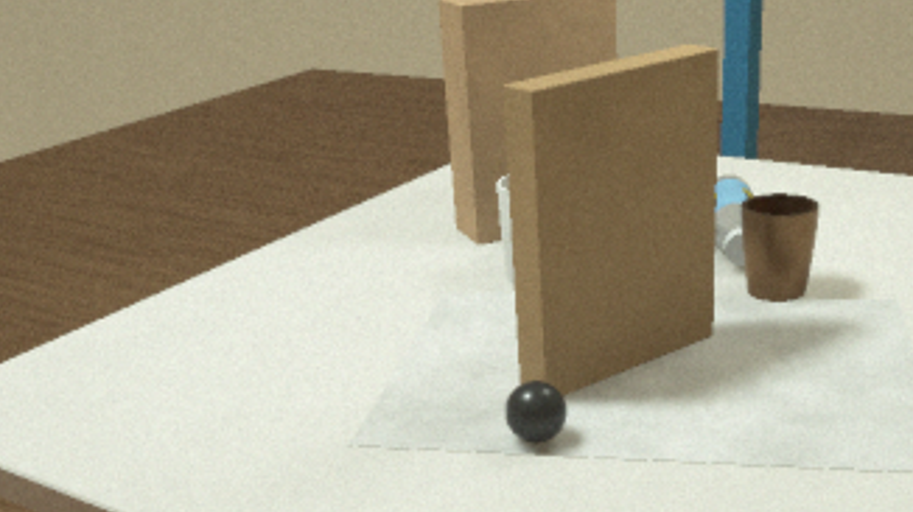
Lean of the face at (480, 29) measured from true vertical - 0 deg
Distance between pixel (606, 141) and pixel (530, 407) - 18.1 cm
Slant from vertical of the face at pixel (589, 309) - 0 deg
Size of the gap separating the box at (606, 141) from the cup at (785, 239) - 7.1 cm
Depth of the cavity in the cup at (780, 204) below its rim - 6.9 cm
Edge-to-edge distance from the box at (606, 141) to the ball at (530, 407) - 3.0 cm
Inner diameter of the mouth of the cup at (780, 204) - 5.2 cm
